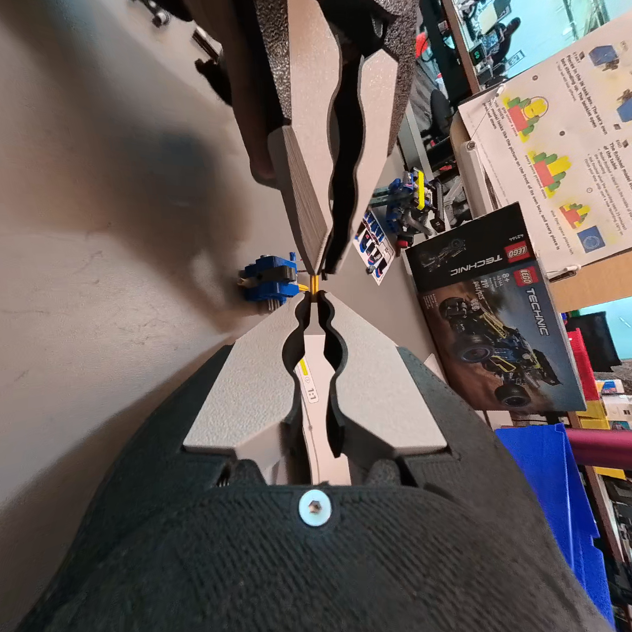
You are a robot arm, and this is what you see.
Question: Give me the depth of the small blue assembly @ (267, 280). Use cm. Number only.
Answer: 17.1

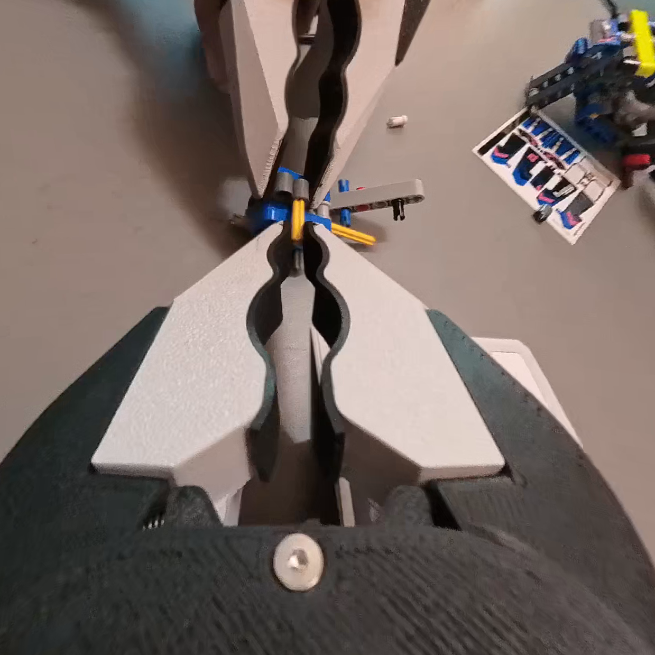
Question: Give me the depth of the sticker sheet @ (549, 171). Use cm. Number only.
Answer: 26.6

